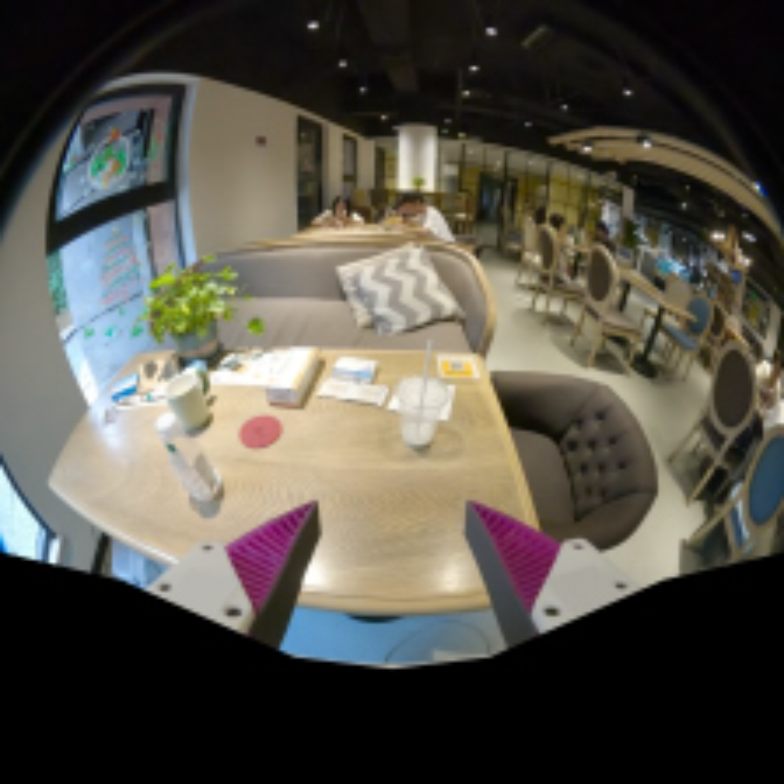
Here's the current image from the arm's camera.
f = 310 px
To group a napkin with the small red coaster near [260, 432], which side of the photo, left or right, should it be placed on? left
Would pushing the potted green plant near [194, 309] toward the white cup near [421, 414] send it rightward in this image? yes
If the grey armchair near [582, 449] and the white cup near [421, 414] are sorted by x with reverse=False, which ends up last, the white cup near [421, 414] or the grey armchair near [582, 449]? the grey armchair
If the grey armchair near [582, 449] tows the potted green plant near [194, 309] behind it, which way is the pair heading in the image, left or right? right
Reading the picture upward from its lower edge, which comes last, the potted green plant near [194, 309] or the grey armchair near [582, 449]? the potted green plant
